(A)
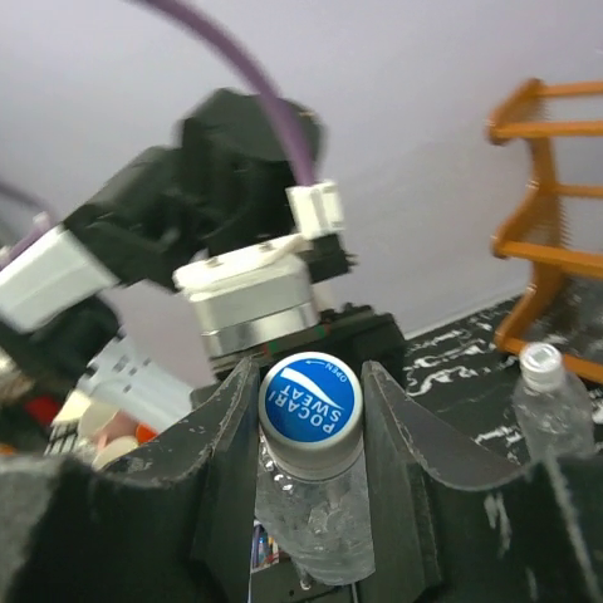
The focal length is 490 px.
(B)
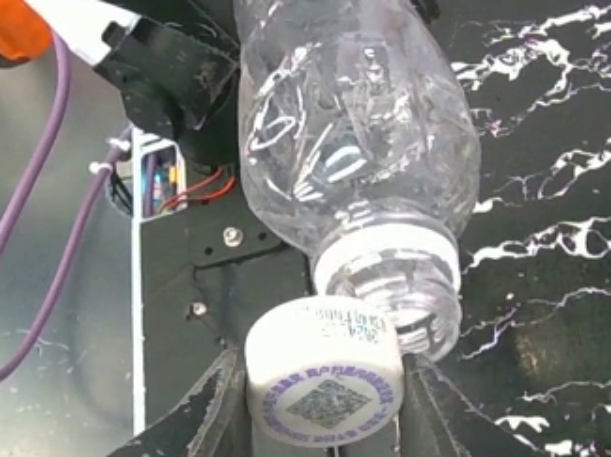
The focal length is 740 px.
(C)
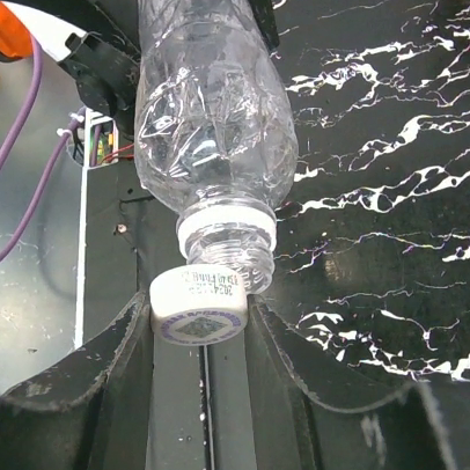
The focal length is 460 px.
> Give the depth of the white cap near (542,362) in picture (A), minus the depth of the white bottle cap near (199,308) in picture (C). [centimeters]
27.0 centimeters.
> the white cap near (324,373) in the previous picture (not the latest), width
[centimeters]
About 2.7 centimeters.
